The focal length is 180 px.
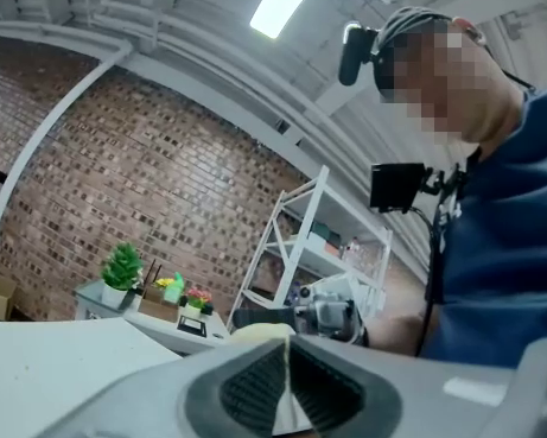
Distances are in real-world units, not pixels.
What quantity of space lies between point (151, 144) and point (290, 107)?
46.69 inches

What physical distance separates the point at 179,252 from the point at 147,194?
0.494 meters

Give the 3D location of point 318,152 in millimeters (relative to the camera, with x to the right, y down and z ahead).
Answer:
(536, -813, 2106)

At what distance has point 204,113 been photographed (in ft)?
4.890

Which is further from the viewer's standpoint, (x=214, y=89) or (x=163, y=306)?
(x=214, y=89)

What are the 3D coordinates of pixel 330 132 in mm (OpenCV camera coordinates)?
(590, -931, 1795)

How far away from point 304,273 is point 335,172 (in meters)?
1.301

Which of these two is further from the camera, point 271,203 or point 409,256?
point 409,256

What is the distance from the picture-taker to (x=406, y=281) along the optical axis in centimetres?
252.6

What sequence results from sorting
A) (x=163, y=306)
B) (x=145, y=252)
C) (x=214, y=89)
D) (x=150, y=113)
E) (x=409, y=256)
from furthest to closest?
(x=409, y=256) → (x=214, y=89) → (x=150, y=113) → (x=145, y=252) → (x=163, y=306)

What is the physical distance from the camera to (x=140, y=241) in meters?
1.102

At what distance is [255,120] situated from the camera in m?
1.723

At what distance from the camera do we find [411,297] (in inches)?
99.28

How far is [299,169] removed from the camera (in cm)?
187.7

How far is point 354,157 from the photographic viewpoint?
1.953m

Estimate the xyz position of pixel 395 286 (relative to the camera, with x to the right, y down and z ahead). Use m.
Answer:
(1.971, 1.036, 2.387)

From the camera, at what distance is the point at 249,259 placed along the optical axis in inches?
57.29

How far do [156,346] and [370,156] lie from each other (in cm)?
248.6

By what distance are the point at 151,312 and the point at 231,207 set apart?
0.987 meters

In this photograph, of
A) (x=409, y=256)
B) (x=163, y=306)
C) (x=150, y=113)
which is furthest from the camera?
(x=409, y=256)

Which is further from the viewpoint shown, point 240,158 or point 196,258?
point 240,158

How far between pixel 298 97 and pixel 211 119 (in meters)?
0.769

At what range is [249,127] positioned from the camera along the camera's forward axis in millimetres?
1677
